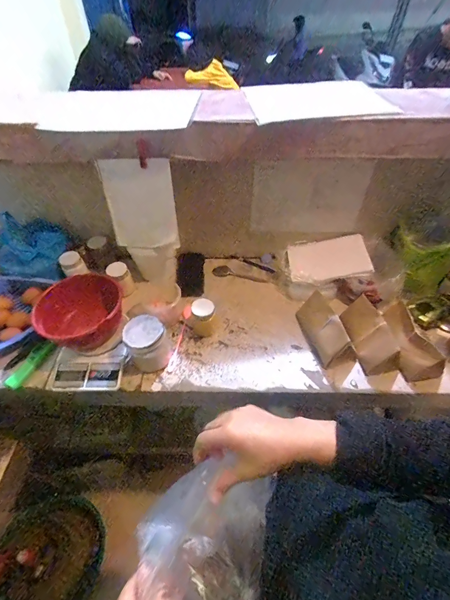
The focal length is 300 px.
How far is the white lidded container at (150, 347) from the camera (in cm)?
67.4
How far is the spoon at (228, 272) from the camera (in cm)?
87.2
